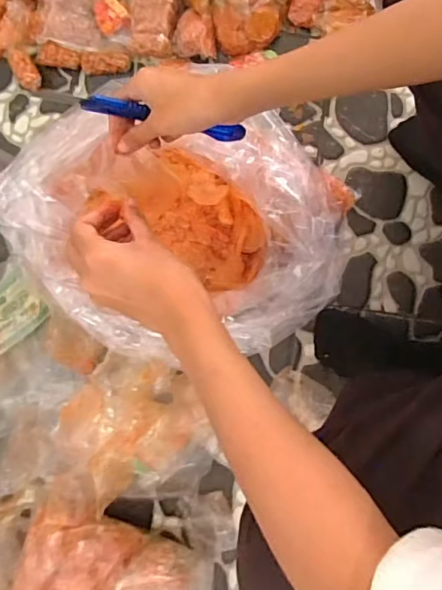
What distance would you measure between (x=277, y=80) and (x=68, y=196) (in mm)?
388

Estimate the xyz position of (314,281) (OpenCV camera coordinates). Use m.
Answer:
(0.114, -0.022, 0.567)

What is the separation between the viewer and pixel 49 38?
729mm

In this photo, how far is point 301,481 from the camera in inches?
12.11

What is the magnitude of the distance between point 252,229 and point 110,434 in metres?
0.299

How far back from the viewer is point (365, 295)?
0.685 meters

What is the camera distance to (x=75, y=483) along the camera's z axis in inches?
28.72

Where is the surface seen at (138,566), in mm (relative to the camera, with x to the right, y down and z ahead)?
(-78, 296, 687)

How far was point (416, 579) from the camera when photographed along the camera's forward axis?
24.3 cm

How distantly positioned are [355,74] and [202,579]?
61.2 cm

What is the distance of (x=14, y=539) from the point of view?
761mm

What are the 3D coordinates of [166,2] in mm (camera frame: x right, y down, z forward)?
(-78, -446, 699)

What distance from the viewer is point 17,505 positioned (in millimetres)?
796

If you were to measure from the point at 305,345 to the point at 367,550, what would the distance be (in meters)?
0.431

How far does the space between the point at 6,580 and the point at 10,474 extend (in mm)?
122

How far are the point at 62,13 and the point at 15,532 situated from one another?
2.322 feet

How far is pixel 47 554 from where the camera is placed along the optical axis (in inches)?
27.20

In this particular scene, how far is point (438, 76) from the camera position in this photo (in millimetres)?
306
